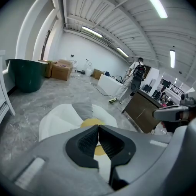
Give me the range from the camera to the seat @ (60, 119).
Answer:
0.48 m.
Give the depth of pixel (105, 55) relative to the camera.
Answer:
3.62 m.
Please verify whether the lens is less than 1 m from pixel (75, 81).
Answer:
No.
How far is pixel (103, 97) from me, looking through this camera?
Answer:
1.75 m.
